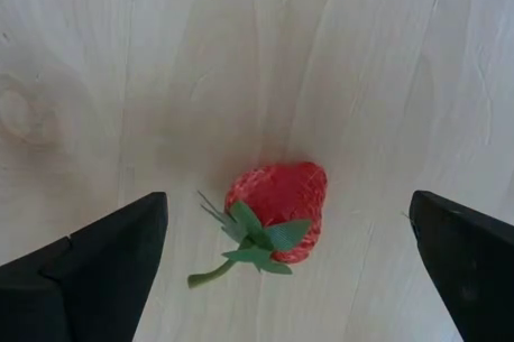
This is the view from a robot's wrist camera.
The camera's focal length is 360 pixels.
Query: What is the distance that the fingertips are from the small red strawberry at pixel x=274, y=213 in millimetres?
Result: 3
